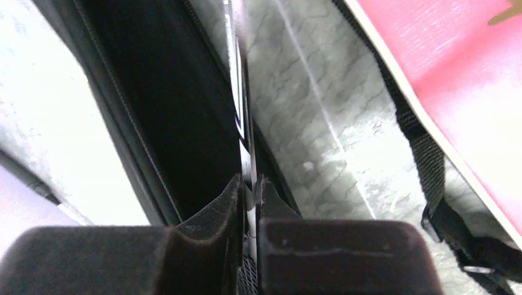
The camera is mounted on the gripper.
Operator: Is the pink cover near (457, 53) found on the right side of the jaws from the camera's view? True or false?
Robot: true
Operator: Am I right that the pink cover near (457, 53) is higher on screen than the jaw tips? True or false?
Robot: true
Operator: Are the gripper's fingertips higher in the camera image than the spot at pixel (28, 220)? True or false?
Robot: true
